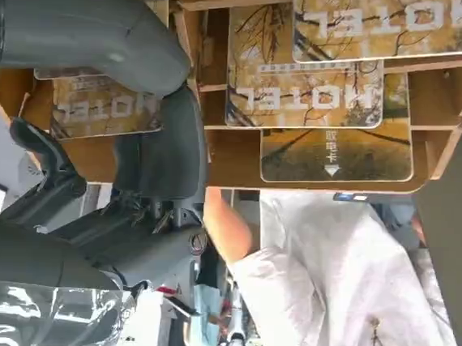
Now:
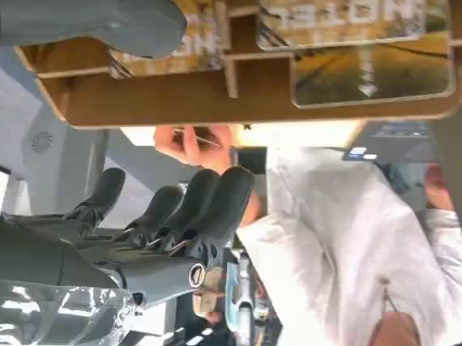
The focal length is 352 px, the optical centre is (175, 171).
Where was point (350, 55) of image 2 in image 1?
[317, 132]
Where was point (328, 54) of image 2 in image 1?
[296, 131]
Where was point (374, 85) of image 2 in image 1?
[339, 166]
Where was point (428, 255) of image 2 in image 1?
[419, 296]
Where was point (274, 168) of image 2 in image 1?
[267, 201]
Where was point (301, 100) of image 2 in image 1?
[268, 175]
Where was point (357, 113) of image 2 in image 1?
[327, 186]
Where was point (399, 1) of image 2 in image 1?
[359, 91]
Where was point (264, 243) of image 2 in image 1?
[255, 278]
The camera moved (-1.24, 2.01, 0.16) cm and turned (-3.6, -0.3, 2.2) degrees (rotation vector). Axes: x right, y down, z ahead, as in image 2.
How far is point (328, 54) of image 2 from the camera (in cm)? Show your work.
Same point in image 1: (296, 131)
Lens distortion: small
Corrected for the turn = (296, 131) rotated by (3.6, 0.3, -2.2) degrees = (297, 104)
Parallax in y = 104 - 54 = 50 px
Pixels from centre = 104 - 171 = -67 px
Depth = (focal length × move down - pixels from centre × move ahead) / parallax = (352 × 2.01 - (-67) × 0.16) / 50 = (707.52 - (-10.72)) / 50 = 718.24 / 50 = 14.4 cm
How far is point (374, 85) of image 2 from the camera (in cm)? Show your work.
Same point in image 1: (339, 166)
Lens distortion: small
Corrected for the turn = (339, 166) rotated by (3.6, 0.3, -2.2) degrees = (341, 137)
Parallax in y = 137 - 85 = 52 px
Pixels from centre = 137 - 171 = -34 px
Depth = (focal length × move down - pixels from centre × move ahead) / parallax = (352 × 2.01 - (-34) × 0.16) / 52 = (707.52 - (-5.44)) / 52 = 712.96 / 52 = 13.7 cm
